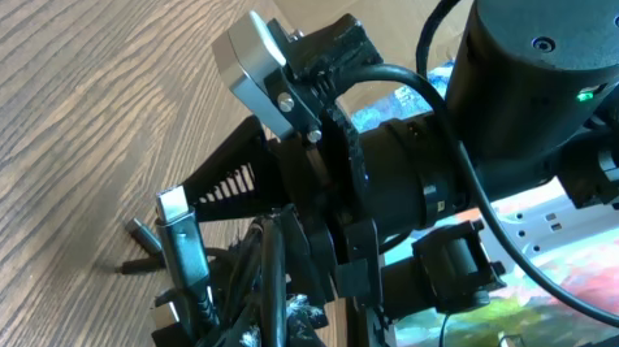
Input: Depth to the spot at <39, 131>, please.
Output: Around 0.246 m
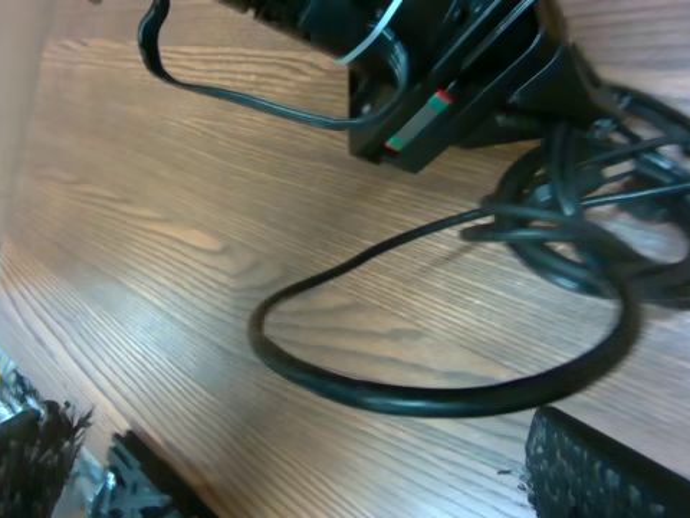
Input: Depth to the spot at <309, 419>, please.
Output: Around 0.326 m
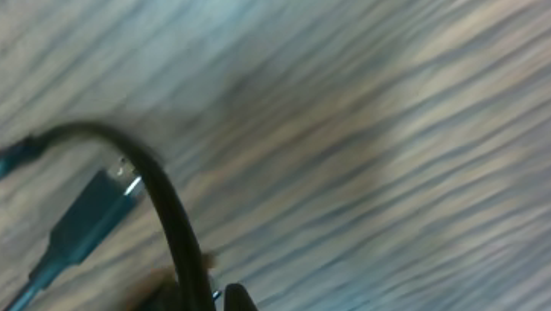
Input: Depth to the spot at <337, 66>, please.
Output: Around 0.148 m
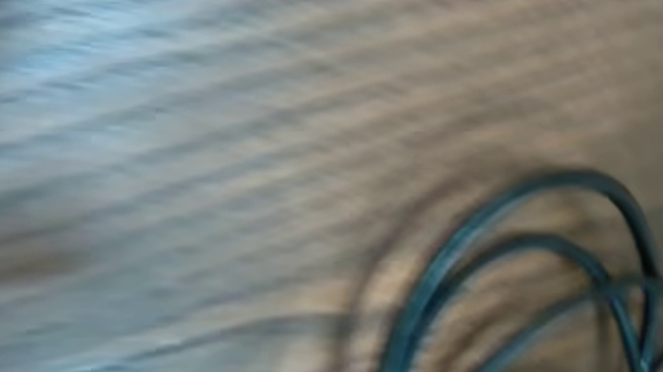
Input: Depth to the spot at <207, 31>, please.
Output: Around 0.118 m
